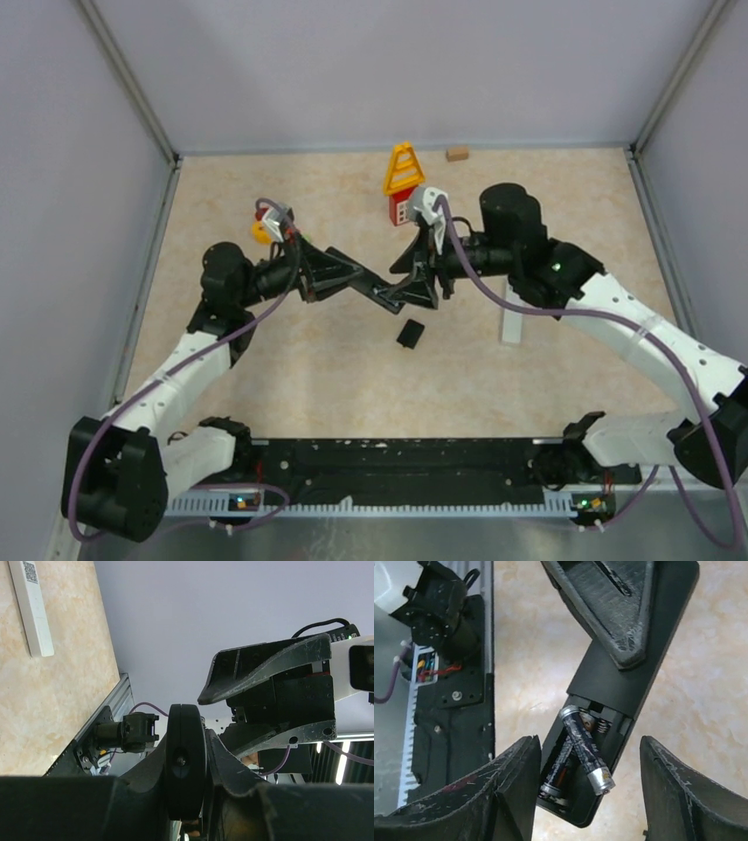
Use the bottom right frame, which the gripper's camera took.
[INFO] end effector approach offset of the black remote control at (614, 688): 30mm.
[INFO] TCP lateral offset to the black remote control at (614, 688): 13mm right.
